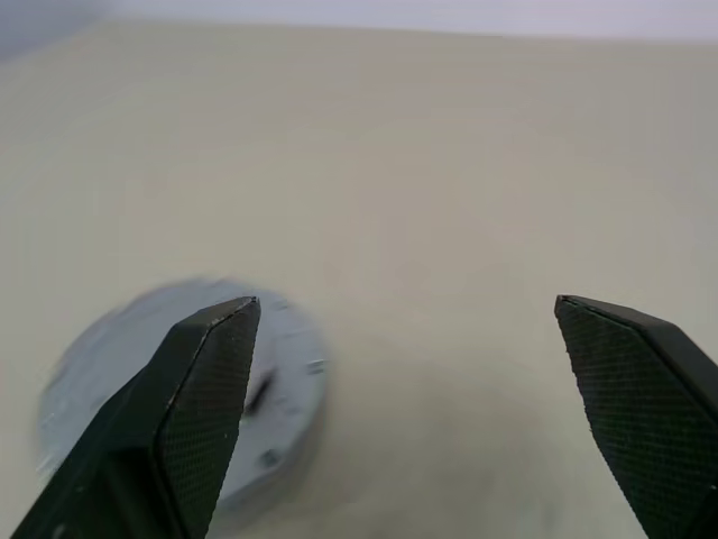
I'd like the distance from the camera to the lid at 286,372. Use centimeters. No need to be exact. The depth is 15cm.
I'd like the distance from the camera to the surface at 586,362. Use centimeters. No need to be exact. The depth is 9cm.
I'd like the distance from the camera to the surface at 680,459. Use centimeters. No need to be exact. The depth is 6cm.
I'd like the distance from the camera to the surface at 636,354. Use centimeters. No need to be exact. The depth is 7cm.
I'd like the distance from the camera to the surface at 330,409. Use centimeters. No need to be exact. The depth is 15cm.
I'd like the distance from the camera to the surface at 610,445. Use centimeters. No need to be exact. The depth is 8cm.
